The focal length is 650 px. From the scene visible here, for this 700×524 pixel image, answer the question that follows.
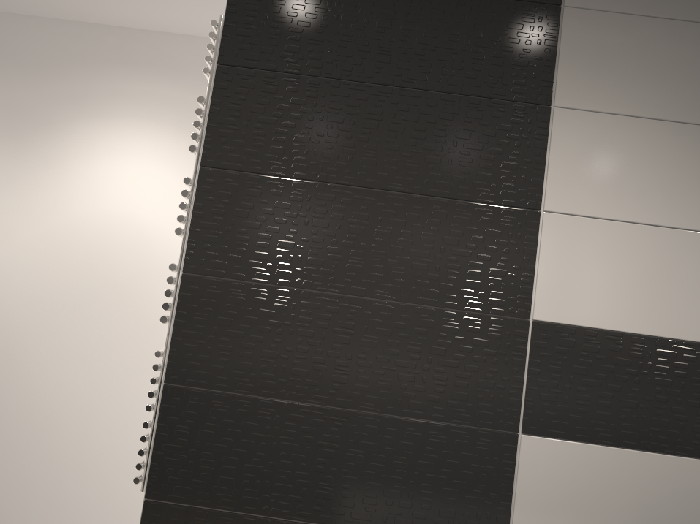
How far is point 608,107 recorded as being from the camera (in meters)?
1.68

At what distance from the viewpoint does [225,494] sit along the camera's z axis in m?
1.61

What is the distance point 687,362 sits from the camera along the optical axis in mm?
1624

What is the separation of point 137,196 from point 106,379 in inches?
31.9

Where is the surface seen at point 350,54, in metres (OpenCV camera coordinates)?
(0.00, -0.55, 1.70)

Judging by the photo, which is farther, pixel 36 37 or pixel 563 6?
pixel 36 37

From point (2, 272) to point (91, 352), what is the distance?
1.77ft

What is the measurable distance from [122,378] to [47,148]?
3.57 feet

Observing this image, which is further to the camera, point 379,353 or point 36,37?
point 36,37

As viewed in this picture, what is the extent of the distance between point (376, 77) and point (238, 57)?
1.21 feet

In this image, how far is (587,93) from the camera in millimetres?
1684

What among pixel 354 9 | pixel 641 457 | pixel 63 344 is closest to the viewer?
pixel 641 457

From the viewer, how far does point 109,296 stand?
2848 mm

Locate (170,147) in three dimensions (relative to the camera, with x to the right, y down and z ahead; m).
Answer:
(-0.81, -0.52, 2.90)

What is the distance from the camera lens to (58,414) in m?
2.81

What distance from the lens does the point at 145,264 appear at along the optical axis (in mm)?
2859

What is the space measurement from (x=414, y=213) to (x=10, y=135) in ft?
7.09

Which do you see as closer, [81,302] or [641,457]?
[641,457]

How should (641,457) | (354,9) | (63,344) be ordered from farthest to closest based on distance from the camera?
(63,344)
(354,9)
(641,457)

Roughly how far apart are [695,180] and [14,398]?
2.72 meters

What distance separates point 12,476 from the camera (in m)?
2.79

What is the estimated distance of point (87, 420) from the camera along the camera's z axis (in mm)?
2806

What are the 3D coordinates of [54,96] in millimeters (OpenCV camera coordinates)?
(-1349, -754, 2926)
